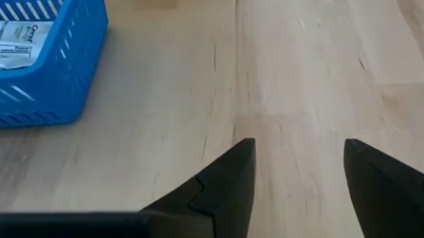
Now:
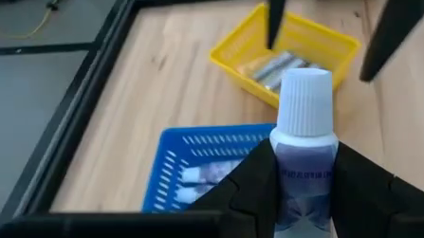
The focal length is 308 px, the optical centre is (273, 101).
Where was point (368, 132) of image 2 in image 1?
out of view
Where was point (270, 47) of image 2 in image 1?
moved
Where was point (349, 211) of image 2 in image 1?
on the gripper
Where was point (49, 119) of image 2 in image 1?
out of view
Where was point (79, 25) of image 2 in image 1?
out of view
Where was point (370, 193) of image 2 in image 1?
on the gripper
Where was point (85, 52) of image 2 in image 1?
out of view
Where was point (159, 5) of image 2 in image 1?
out of view
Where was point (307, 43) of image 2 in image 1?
out of view
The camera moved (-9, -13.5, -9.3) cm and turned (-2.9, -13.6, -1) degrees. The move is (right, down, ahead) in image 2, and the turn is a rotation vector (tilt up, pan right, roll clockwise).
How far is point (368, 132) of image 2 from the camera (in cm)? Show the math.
Same point in image 1: out of view, so can't triangulate
Depth ~ 34.7 cm
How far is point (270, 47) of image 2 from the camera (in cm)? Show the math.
Same point in image 1: it moved, so can't triangulate
Depth ~ 15.0 cm
